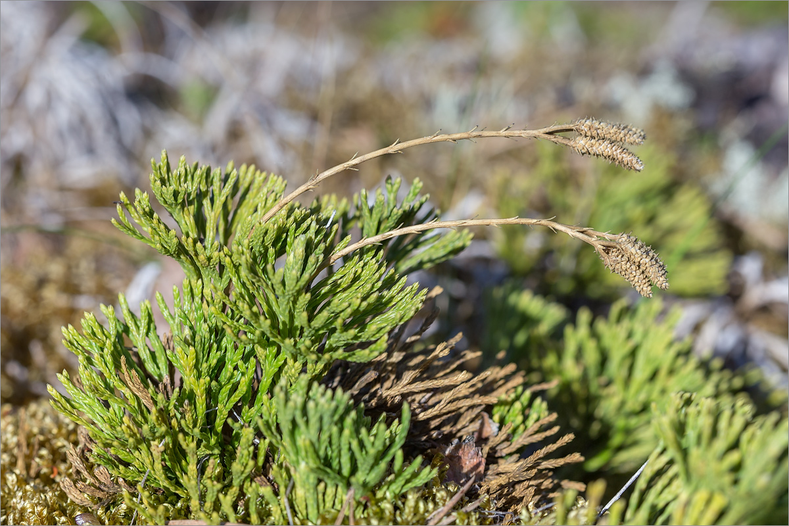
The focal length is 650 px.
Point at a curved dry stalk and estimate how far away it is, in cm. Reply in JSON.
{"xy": [603, 242], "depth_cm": 15.0}
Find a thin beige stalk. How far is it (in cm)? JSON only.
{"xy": [421, 141], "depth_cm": 14.8}
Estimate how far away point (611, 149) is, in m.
0.145
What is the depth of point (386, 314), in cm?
15.6
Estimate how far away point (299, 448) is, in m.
0.147
